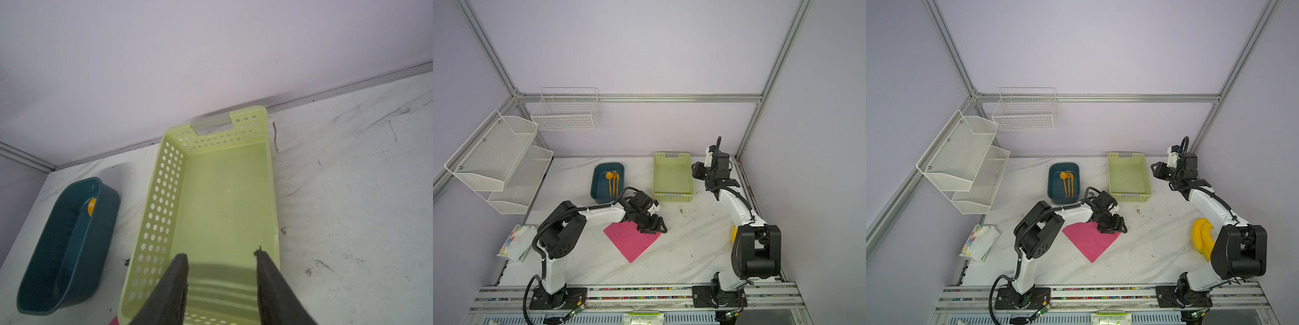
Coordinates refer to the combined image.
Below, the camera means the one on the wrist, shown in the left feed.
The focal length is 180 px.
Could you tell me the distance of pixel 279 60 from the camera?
1.050 feet

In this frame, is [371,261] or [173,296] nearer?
[173,296]

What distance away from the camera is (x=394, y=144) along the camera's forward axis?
0.865 ft

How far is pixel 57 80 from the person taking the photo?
1.264 feet

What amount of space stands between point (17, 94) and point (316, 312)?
700 millimetres

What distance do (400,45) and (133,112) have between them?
53.8cm

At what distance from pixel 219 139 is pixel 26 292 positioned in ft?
1.597

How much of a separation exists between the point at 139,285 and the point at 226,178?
8.22 inches

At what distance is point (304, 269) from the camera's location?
0.814 ft

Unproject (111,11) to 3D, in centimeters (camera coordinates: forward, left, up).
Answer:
(27.3, 15.9, 21.6)

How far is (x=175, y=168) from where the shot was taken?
0.384 meters

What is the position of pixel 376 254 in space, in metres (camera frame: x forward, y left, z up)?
(0.225, -0.197, -0.105)

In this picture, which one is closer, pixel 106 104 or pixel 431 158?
pixel 431 158

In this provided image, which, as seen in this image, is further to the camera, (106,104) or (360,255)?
(106,104)

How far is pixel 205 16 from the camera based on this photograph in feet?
0.890

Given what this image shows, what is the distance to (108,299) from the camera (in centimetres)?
35.7

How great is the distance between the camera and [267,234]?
0.928ft

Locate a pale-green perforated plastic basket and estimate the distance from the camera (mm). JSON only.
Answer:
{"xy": [159, 210], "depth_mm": 330}
